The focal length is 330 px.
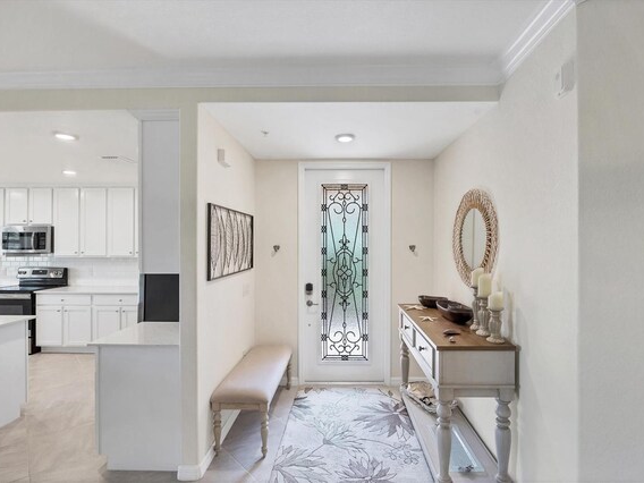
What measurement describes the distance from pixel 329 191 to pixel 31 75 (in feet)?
8.06

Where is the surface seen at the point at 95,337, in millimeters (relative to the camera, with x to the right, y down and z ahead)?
(-3101, 1318, 4670)

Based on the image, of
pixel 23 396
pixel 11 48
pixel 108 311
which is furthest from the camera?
pixel 108 311

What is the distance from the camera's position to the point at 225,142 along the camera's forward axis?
2.65m

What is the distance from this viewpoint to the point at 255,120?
245 centimetres

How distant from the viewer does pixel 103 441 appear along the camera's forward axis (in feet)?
7.31

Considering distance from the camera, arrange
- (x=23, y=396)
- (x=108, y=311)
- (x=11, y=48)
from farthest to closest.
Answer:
1. (x=108, y=311)
2. (x=23, y=396)
3. (x=11, y=48)

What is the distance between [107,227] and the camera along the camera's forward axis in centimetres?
494

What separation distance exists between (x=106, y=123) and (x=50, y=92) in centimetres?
33

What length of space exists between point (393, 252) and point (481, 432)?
5.78 feet

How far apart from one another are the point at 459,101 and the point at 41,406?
444 cm

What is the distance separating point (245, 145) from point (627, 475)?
3.24 m

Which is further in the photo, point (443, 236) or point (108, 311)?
point (108, 311)

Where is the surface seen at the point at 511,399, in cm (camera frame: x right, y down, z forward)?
(108, 90, 184)

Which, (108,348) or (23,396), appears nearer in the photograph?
(108,348)

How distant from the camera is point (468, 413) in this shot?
263cm

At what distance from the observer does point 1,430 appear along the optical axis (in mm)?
2817

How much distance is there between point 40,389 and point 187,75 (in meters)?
3.67

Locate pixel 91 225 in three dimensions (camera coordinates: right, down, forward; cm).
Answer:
(-335, -24, 494)

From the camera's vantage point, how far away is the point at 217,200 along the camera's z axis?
8.26ft

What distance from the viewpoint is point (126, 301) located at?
460 centimetres

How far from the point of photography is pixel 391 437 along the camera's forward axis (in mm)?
2587

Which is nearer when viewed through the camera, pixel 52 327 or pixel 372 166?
pixel 372 166
